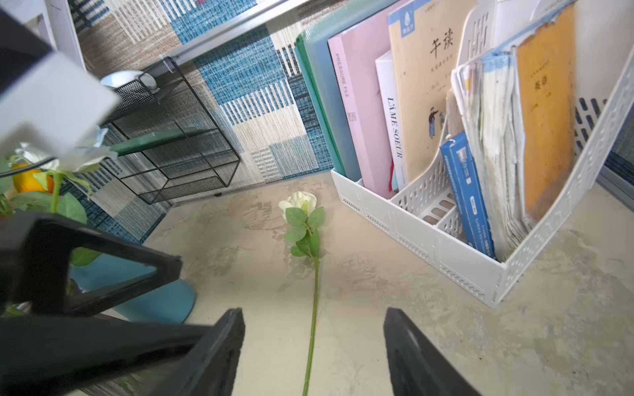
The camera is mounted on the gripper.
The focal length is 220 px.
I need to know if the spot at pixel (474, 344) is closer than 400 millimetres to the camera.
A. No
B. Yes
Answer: B
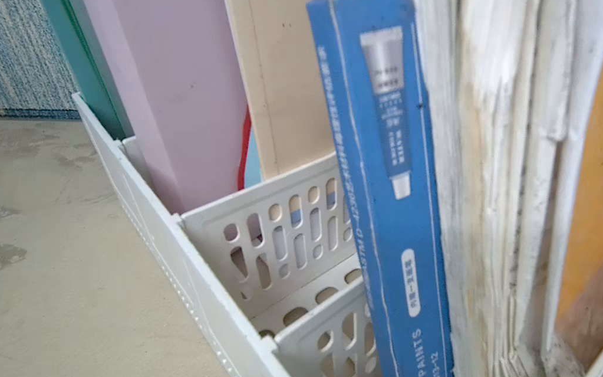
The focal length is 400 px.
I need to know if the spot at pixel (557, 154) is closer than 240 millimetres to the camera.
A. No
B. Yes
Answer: B
